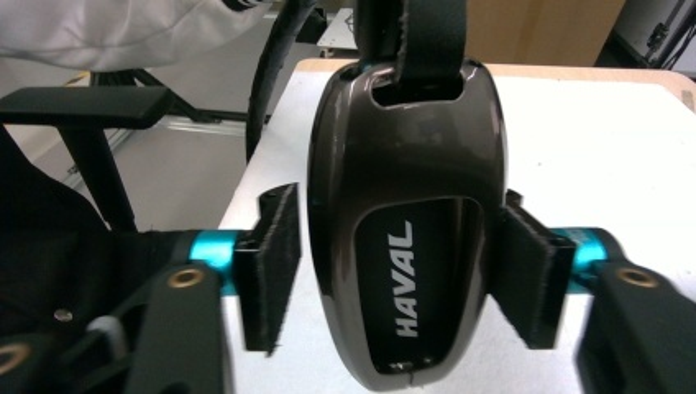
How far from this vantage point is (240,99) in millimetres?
2074

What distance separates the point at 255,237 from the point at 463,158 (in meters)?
0.054

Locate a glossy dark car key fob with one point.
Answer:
(406, 247)

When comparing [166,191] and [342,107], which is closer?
[342,107]

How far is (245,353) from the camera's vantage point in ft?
0.746

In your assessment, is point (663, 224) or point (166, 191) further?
point (166, 191)

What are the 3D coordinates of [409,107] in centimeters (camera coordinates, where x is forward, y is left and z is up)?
(7.2, -1.2, 1.8)

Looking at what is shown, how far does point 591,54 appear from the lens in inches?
67.34

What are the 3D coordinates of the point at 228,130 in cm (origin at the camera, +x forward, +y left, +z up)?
(188.2, 62.6, 34.8)

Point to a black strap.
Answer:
(427, 33)

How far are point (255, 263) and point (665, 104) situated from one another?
0.589m

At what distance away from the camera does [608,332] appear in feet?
0.198

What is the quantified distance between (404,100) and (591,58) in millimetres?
2130

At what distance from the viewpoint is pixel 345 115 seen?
0.070m

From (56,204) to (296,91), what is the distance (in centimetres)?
30.5

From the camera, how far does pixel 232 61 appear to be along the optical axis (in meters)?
2.476

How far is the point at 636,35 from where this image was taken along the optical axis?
72.96 inches

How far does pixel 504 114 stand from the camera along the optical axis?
17.27 inches

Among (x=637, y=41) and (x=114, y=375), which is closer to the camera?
(x=114, y=375)
